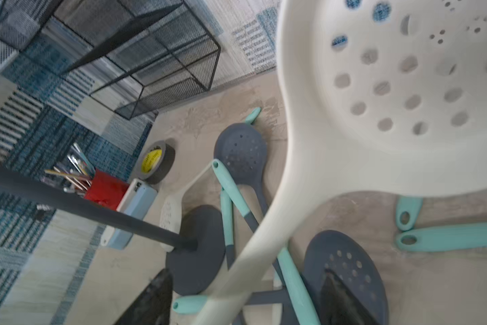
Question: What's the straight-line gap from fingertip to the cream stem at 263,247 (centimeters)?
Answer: approximately 2.4cm

